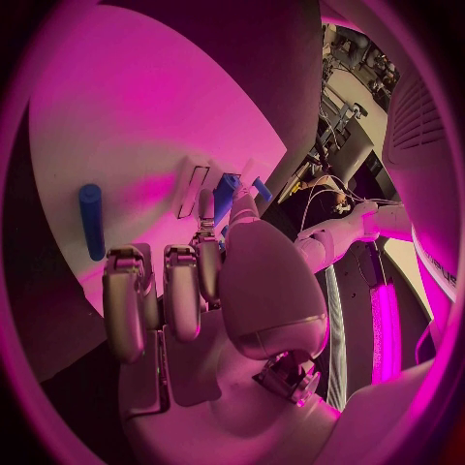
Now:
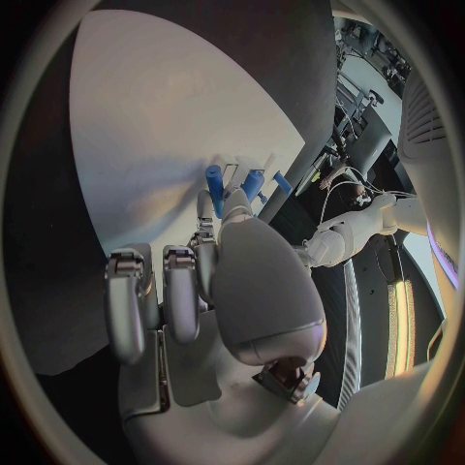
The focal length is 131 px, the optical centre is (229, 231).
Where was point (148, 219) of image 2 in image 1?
[111, 225]
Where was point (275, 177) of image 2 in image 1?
[255, 184]
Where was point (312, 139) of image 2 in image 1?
[294, 145]
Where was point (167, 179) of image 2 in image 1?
[128, 182]
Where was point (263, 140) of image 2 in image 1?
[241, 143]
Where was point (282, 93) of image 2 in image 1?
[262, 93]
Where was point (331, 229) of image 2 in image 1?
[312, 236]
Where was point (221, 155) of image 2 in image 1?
[189, 156]
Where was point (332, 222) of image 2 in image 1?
[313, 230]
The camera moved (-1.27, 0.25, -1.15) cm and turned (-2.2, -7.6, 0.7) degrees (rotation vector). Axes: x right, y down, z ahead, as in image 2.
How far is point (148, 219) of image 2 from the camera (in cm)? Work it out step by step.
Same point in image 1: (111, 225)
Lens distortion: too large to triangulate
Estimated depth ~ 10.4 cm
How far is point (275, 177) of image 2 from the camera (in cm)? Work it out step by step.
Same point in image 1: (255, 184)
Lens distortion: too large to triangulate
Estimated depth ~ 24.3 cm
